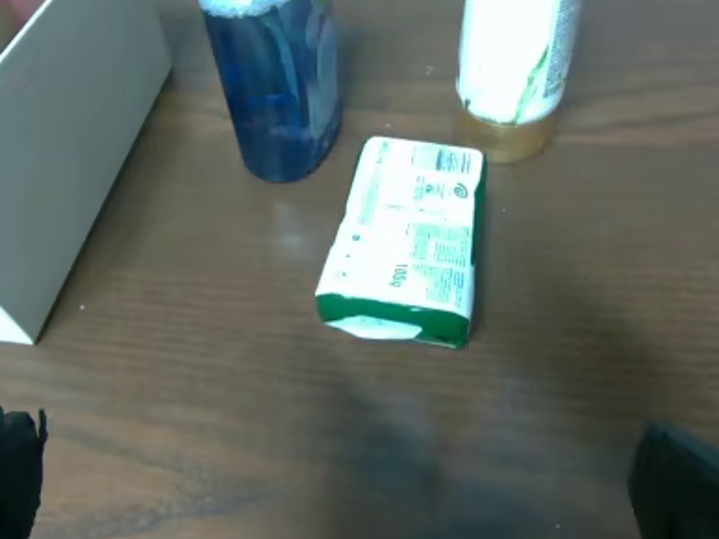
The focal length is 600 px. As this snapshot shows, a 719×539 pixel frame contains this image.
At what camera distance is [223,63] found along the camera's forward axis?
0.784ft

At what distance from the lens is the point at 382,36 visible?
13.98 inches

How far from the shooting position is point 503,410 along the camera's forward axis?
21.9cm

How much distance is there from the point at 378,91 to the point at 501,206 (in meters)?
0.10

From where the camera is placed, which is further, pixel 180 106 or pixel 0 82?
pixel 180 106

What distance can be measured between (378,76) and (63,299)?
0.655 feet

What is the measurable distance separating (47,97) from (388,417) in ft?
0.62

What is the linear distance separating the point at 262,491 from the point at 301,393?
0.04 meters

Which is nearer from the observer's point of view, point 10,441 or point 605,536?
point 10,441

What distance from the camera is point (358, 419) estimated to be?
219 millimetres

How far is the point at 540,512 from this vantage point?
0.651 ft

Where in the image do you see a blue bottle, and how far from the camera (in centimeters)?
(273, 63), 23.5 centimeters

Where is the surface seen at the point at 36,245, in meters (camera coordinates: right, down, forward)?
(-0.133, -0.010, 0.239)

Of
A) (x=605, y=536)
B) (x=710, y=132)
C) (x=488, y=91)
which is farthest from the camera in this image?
(x=710, y=132)

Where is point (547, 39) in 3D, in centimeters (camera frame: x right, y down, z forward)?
(7.4, -9.1, 23.7)

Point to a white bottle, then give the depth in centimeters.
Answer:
[523,8], 22.8 centimeters

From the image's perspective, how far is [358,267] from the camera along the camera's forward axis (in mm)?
221

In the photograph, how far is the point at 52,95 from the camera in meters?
0.24

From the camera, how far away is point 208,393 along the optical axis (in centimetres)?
22.7

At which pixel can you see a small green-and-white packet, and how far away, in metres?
[406,238], 0.230 metres
